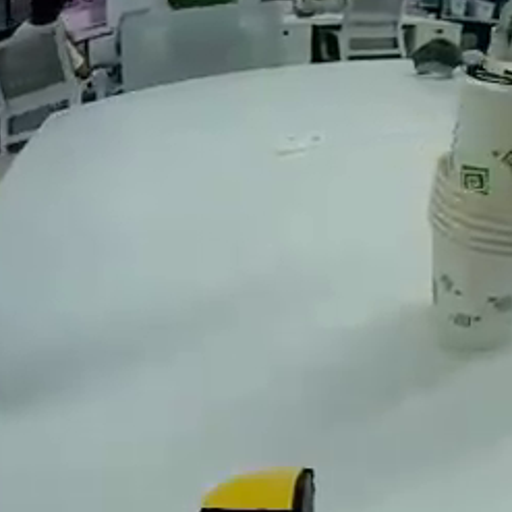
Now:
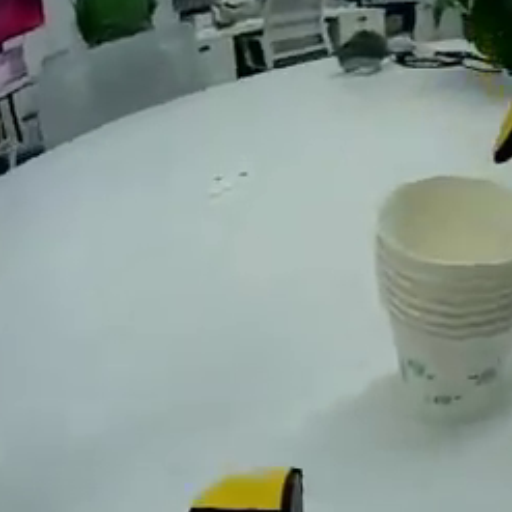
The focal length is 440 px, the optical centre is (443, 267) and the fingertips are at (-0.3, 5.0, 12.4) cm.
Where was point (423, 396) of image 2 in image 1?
[448, 315]
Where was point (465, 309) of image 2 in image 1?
[496, 227]
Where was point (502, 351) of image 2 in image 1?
out of view
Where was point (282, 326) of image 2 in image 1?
[330, 261]
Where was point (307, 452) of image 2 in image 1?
[331, 368]
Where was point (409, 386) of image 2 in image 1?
[437, 306]
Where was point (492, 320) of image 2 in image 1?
out of view
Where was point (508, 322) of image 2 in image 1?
out of view
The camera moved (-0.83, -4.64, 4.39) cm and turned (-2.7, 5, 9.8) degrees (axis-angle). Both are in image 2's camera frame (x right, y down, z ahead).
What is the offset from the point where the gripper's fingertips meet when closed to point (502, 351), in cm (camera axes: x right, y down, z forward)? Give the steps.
Same point in image 1: out of view, so can't triangulate
Estimated depth ≈ 21.5 cm
Right of the camera = (x − centre x) × depth ÷ focal length = (502 − 443) × 21.5 ÷ 440 = 2.9 cm
Down from the camera = (y − centre y) × depth ÷ focal length = (351 − 267) × 21.5 ÷ 440 = 4.1 cm
From the fingertips = (right, down, depth) − fingertips = (2.9, 4.1, 21.5) − (-0.3, 5.0, 12.4) = (3.2, -0.9, 9.1) cm
Between the fingers? no
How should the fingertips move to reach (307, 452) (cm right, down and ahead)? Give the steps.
Same point in image 1: (331, 368)
Lens distortion: too large to triangulate
Estimated depth ≈ 21.6 cm
Right of the camera ≈ -7.4 cm
Down from the camera ≈ 10.1 cm
From the fingertips = (right, down, depth) − fingertips = (-7.4, 10.1, 21.6) − (-0.3, 5.0, 12.4) = (-7.1, 5.1, 9.2) cm
Between the fingers? no
